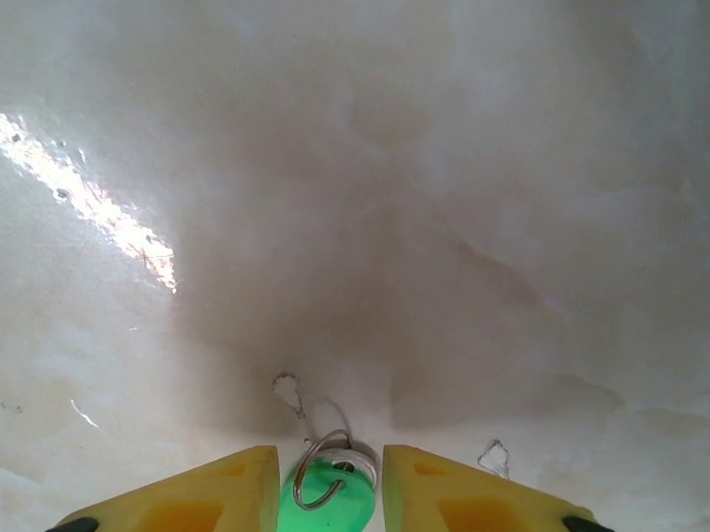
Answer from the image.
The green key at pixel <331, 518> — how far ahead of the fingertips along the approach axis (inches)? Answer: approx. 0.2in
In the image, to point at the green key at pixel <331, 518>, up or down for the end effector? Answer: down
